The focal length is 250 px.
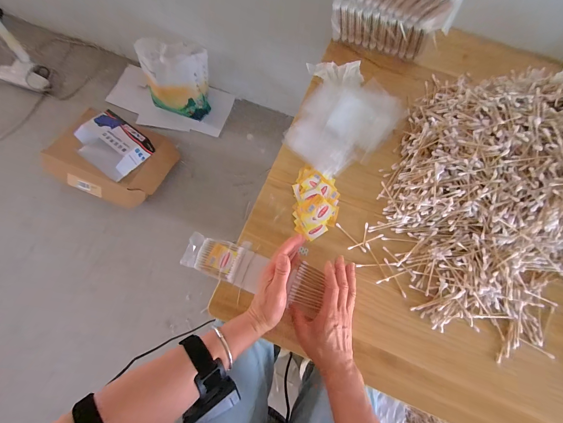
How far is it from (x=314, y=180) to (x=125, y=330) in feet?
3.724

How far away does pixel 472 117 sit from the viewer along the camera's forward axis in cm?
45.1

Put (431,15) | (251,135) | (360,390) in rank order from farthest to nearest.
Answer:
1. (251,135)
2. (431,15)
3. (360,390)

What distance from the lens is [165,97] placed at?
139.4 cm

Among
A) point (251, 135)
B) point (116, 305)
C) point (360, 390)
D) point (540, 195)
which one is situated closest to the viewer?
point (360, 390)

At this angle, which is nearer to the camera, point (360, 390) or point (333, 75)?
point (360, 390)

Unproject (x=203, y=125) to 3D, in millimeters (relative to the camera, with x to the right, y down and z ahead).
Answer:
(-444, -488, 1413)

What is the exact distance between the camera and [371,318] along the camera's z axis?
435 millimetres

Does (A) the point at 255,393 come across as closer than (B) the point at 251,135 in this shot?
Yes

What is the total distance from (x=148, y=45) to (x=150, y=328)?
131.3 cm

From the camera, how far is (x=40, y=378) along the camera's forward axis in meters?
1.126

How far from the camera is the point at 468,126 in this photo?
45.8 centimetres

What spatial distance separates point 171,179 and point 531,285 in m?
1.470

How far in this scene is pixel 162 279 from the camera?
3.824 feet

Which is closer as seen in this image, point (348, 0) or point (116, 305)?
point (348, 0)

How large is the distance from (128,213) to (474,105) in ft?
5.072

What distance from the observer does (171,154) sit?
1395 mm

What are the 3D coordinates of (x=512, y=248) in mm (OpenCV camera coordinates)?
(419, 67, 453)

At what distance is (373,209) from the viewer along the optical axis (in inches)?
19.36

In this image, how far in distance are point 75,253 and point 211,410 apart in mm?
1695

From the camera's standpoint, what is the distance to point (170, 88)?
1.330 m

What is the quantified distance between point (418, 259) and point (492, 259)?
12.4 cm

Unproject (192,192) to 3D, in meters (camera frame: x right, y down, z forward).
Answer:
(-0.509, -0.111, 1.427)
